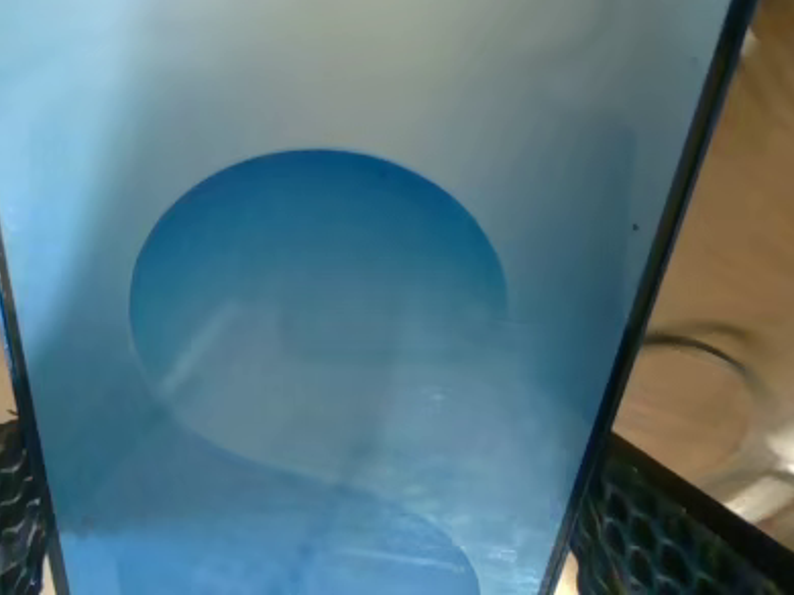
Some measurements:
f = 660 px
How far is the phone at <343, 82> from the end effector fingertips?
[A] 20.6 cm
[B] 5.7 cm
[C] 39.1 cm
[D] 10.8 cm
[B]
